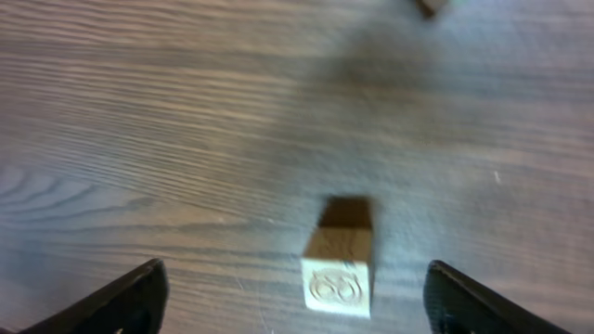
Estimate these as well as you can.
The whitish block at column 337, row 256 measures 3 cm across.
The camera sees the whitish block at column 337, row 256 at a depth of 13 cm.
